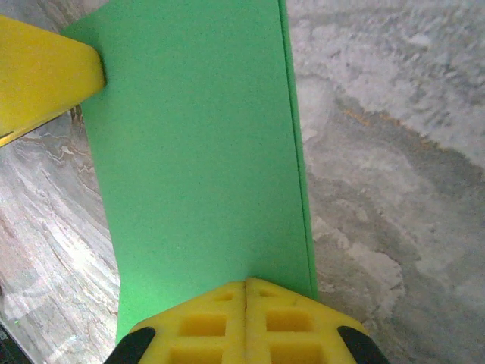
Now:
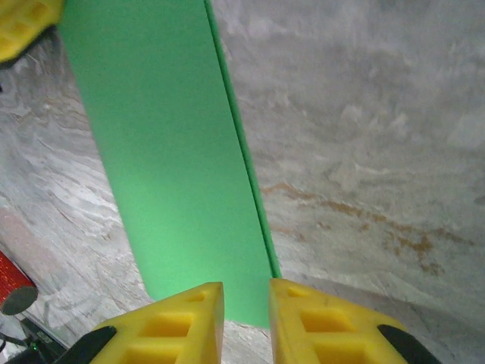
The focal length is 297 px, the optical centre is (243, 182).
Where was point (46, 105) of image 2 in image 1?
[66, 149]
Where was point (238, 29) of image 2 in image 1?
[437, 275]
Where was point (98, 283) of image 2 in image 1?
[86, 338]
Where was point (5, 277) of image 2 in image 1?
out of view
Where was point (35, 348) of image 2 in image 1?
out of view
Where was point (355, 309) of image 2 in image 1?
on the gripper
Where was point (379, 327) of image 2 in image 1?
on the gripper
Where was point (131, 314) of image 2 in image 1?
on the gripper
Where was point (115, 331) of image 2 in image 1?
on the gripper
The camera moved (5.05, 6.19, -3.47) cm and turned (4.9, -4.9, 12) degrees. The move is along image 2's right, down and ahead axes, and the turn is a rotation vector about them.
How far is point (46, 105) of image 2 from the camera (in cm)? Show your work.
In image 1: (66, 149)
Lens distortion: small
Without the rotation = (66, 149) rotated by (-4.9, 4.9, -12) degrees = (99, 208)
Parallax in y = 208 - 105 = 103 px
Pixels from centre = 208 - 182 = 26 px
Depth = (focal length * move down - pixels from centre * move ahead) / parallax = (297 * 6.19 - 26 * (-3.47)) / 103 = (1838.43 - (-90.22)) / 103 = 1928.65 / 103 = 18.7 cm
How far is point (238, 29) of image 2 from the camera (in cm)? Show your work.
In image 1: (437, 275)
Lens distortion: small
Without the rotation = (437, 275) rotated by (-4.9, 4.9, -12) degrees = (501, 261)
Parallax in x = 501 - 238 = 263 px
Pixels from centre = 501 - 243 = 258 px
Depth = (focal length * move right - pixels from centre * move ahead) / parallax = (297 * 5.05 - 258 * (-3.47)) / 263 = (1499.85 - (-895.26)) / 263 = 2395.11 / 263 = 9.1 cm
